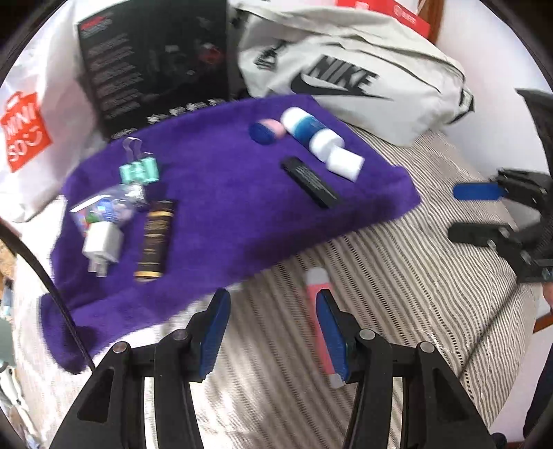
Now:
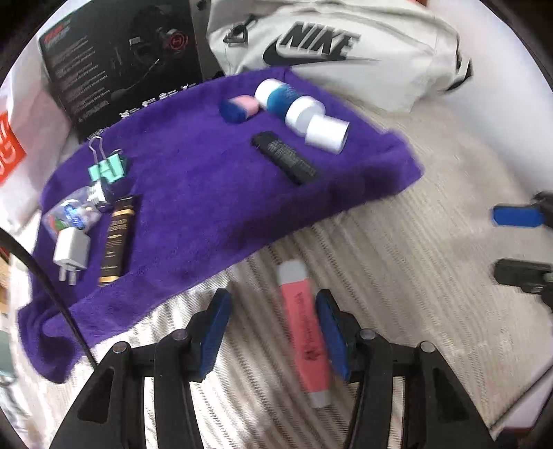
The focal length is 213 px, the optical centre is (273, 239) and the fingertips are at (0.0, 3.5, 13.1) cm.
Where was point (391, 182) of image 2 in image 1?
[395, 207]
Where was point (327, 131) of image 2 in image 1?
[346, 162]
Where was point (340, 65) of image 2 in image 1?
[357, 99]
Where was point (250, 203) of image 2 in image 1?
[281, 219]
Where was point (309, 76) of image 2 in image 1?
[329, 105]
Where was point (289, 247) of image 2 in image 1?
[312, 257]
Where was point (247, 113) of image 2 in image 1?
[275, 136]
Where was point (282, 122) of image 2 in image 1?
[306, 148]
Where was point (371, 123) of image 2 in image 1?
[382, 158]
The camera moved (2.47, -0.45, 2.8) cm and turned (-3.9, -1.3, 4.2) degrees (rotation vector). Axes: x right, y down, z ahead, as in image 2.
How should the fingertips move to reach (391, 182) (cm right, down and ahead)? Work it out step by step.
Match in image 1: (395, 207)
Lens distortion: too large to triangulate
Depth by eye ≈ 14.1 cm
Right of the camera ≈ 9.0 cm
Down from the camera ≈ -4.4 cm
From the fingertips = (right, down, depth) - fingertips = (9.0, -4.4, 14.1) - (0.0, 3.5, 13.1) = (9.0, -7.9, 1.0) cm
Would the fingertips close on that exact spot? no
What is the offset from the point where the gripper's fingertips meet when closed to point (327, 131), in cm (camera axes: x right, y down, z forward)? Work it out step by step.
Match in image 1: (346, 162)
Lens distortion: noticeable, but triangulation still works here
With the camera's turn undone = (346, 162) rotated by (3.9, 1.3, -4.2) degrees = (347, 139)
Shift in x = 347 - 327 = 20 px
Pixels from centre = 347 - 273 = 74 px
Depth = (focal length · move right - pixels from centre · move ahead) / shift = (213 · 2.47 - 74 · 2.8) / 20 = (526.11 - 207.2) / 20 = 318.91 / 20 = 15.9 cm
Right of the camera ≈ 4.6 cm
Down from the camera ≈ -9.2 cm
From the fingertips = (right, down, depth) - fingertips = (4.6, -9.2, 15.9) - (0.0, 3.5, 13.1) = (4.6, -12.7, 2.8) cm
Would the fingertips close on that exact spot? no
